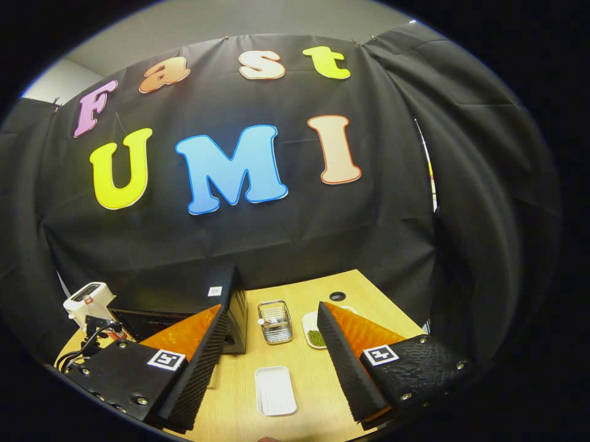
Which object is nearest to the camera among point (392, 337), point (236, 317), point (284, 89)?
point (392, 337)

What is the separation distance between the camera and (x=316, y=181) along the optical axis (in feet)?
2.139

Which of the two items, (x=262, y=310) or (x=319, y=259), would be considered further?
(x=319, y=259)

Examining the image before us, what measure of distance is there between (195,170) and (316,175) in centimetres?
39.9

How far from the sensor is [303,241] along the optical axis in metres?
0.674

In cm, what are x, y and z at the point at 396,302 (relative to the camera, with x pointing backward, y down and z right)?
(-68.3, 37.9, 44.0)

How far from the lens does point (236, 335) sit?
34.1 centimetres

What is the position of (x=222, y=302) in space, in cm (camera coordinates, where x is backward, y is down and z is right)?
(-33.4, 18.2, -13.6)

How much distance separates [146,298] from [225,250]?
0.329 meters

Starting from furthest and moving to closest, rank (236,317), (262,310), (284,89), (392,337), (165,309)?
(284,89), (262,310), (236,317), (165,309), (392,337)

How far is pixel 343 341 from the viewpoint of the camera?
85 mm

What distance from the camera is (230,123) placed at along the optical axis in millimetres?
555

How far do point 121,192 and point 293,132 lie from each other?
0.648m

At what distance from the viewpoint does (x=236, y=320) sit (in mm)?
361

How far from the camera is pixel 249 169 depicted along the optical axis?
0.598m

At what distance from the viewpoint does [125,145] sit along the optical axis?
456 millimetres

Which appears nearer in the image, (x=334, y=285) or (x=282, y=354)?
(x=282, y=354)

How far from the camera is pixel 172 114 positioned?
1.607 ft

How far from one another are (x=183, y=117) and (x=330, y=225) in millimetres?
674

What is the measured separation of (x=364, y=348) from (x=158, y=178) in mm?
702

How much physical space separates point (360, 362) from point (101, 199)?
0.839 meters

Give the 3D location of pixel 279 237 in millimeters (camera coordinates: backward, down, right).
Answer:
(-656, 64, -52)

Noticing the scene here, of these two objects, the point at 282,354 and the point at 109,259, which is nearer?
the point at 282,354
